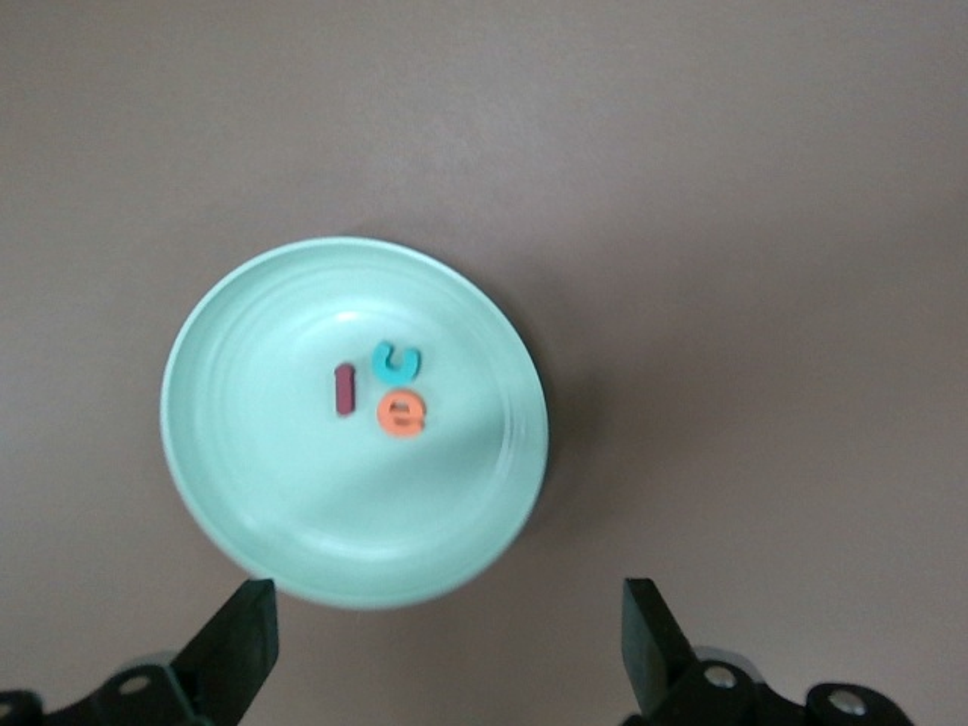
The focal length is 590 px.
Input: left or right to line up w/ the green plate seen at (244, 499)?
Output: left
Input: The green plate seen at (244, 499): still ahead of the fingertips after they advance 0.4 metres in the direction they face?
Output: no
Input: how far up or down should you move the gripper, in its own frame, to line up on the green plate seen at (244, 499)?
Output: 0.022 metres down
